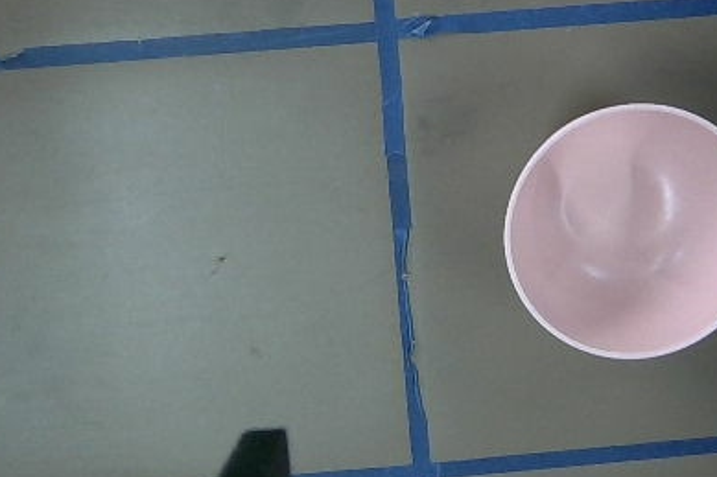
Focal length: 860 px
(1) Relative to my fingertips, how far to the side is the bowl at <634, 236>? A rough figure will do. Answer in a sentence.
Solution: With respect to the gripper tips, the lateral displacement of the bowl at <634, 236> is 64 mm to the right.
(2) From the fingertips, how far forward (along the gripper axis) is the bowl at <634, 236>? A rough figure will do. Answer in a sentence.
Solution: Looking down the gripper's axis, the fingertips are behind the bowl at <634, 236> by 276 mm.
